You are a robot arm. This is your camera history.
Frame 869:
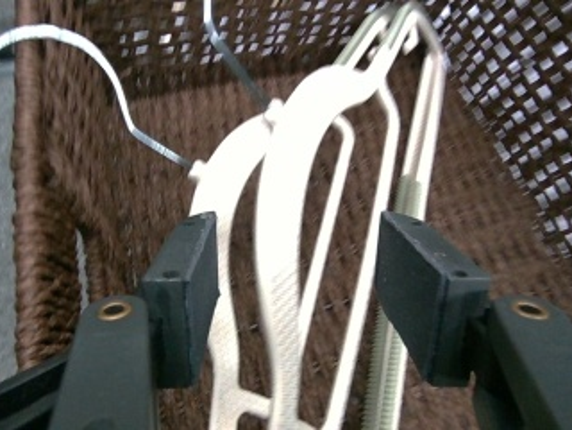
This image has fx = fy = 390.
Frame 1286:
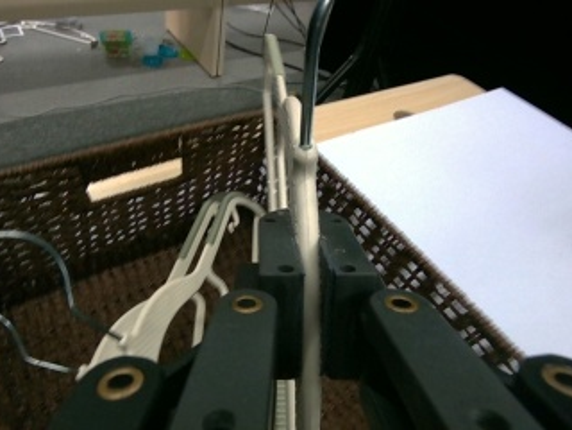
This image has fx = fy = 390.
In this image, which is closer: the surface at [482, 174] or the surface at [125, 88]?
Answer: Measured from the camera, the closer of the surface at [482, 174] and the surface at [125, 88] is the surface at [482, 174].
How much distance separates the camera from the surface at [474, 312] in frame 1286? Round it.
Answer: The surface at [474, 312] in frame 1286 appears at a camera distance of 24 cm.
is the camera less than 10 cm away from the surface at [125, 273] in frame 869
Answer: nope
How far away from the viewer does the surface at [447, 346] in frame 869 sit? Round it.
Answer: Looking through the camera, the surface at [447, 346] in frame 869 is about 7 cm away.
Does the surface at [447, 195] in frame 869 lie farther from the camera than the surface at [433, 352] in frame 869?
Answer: yep
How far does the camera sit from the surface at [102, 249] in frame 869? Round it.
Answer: The distance between the lens and the surface at [102, 249] in frame 869 is 16 cm.
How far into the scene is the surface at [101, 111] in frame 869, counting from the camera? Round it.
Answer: Looking through the camera, the surface at [101, 111] in frame 869 is about 22 cm away.
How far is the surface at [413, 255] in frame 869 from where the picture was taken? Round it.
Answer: The range from the camera to the surface at [413, 255] in frame 869 is 8 cm.
